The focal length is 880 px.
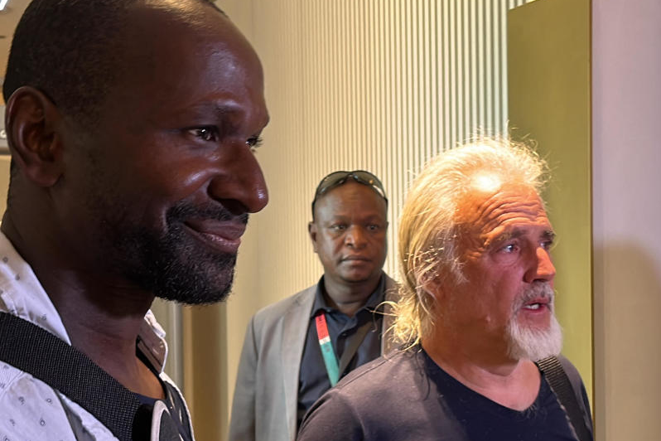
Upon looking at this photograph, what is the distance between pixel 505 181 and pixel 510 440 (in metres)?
0.63

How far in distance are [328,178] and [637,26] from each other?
1.25m

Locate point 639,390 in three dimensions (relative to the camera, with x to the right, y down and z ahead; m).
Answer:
(0.95, 0.52, 2.70)

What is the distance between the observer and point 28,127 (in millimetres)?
917

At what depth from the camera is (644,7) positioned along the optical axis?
2707 mm

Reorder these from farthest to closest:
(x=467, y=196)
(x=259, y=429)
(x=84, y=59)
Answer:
(x=259, y=429), (x=467, y=196), (x=84, y=59)

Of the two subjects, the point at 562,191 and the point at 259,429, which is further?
the point at 259,429

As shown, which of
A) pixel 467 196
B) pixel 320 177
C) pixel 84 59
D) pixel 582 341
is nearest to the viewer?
pixel 84 59

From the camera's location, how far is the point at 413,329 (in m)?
2.11

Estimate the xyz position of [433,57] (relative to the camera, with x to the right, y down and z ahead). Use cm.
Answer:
(44, -69, 374)

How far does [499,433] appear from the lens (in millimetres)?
1810

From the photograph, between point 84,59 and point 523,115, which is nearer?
point 84,59

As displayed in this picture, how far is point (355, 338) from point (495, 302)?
1193 mm

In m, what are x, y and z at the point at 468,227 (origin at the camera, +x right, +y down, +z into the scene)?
(0.32, 0.02, 2.08)

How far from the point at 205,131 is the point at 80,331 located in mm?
259

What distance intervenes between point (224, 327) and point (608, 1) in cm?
428

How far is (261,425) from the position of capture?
11.1ft

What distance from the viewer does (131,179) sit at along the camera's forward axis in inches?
35.2

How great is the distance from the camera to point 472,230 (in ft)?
6.81

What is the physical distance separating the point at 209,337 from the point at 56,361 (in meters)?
5.87

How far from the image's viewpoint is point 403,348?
82.2 inches

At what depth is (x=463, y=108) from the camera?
11.4ft

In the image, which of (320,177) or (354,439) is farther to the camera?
(320,177)
